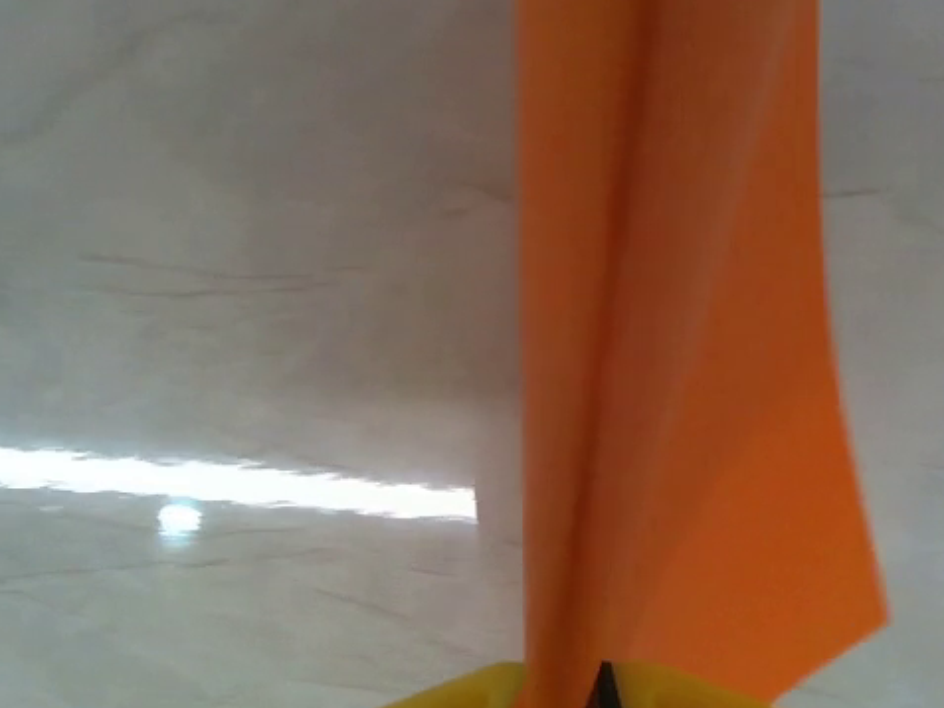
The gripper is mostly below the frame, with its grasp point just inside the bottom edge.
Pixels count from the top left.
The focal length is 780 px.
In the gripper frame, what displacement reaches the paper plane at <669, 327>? Right by 1.7cm, up by 2.7cm, forward by 5.6cm.
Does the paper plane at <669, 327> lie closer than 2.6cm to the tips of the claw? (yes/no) No.
